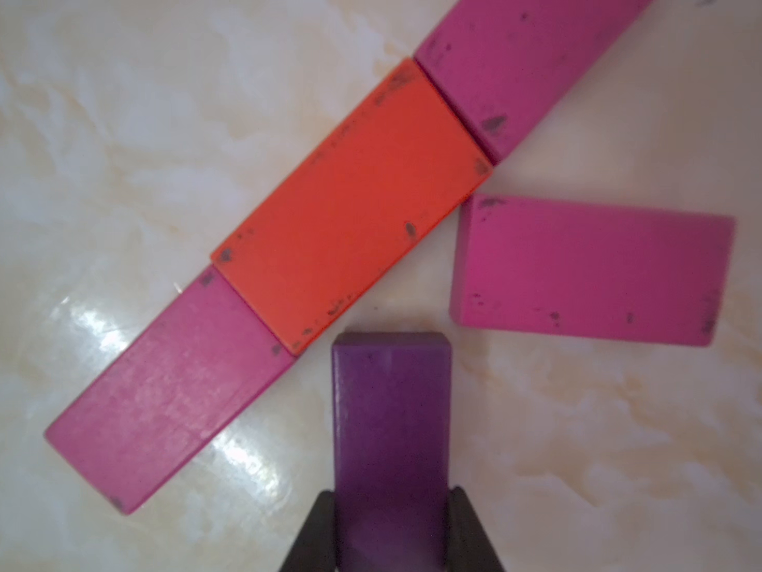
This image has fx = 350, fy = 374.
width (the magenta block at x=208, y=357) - 1.1 in
